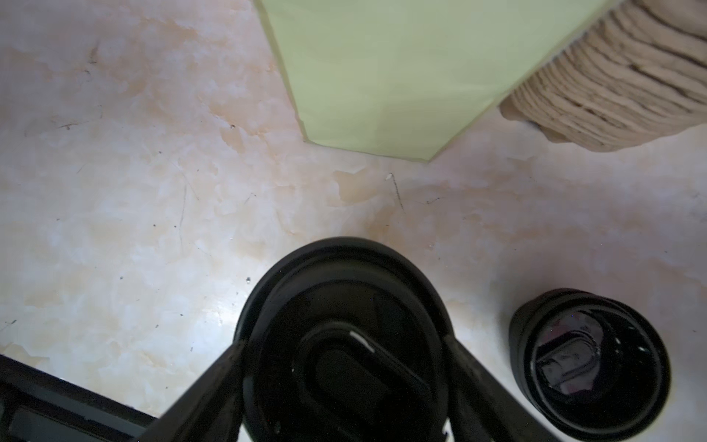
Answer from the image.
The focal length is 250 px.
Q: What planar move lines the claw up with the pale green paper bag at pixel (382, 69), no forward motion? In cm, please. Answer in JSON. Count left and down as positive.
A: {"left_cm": -1.7, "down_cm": -9.0}
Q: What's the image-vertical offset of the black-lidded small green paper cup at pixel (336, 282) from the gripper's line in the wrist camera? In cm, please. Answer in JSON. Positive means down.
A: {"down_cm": -2.3}
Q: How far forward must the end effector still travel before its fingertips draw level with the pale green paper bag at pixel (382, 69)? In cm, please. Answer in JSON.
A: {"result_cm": 5.1}
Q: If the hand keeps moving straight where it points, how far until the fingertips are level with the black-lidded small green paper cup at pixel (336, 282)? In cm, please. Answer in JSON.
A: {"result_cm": 0.9}
